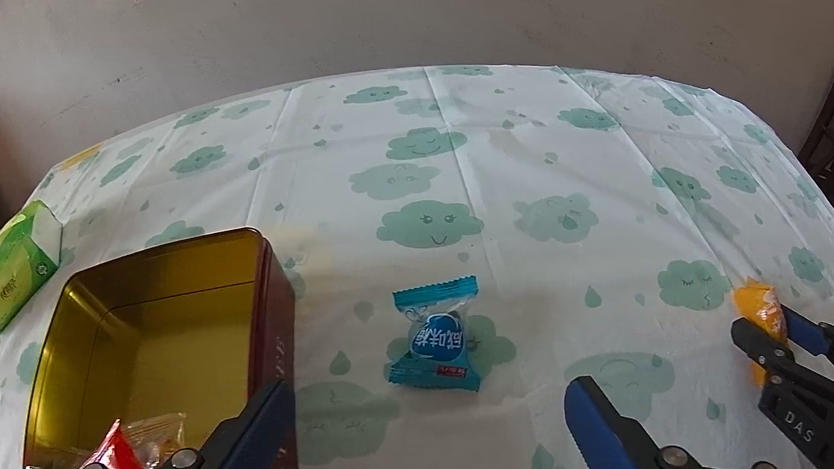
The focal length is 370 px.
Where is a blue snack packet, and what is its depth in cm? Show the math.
Pixel: (434, 363)
Opposite edges: (434, 387), (439, 283)
Size in pixels = √((439 − 434)² + (387 − 283)²) = 104 px
True size ≈ 5.2 cm
Depth = focal length × true size / size in pixels = 370 × 5.2 / 104 = 18.5 cm
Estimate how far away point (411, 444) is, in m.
0.163
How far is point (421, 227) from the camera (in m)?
0.243
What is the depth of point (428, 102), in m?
0.348
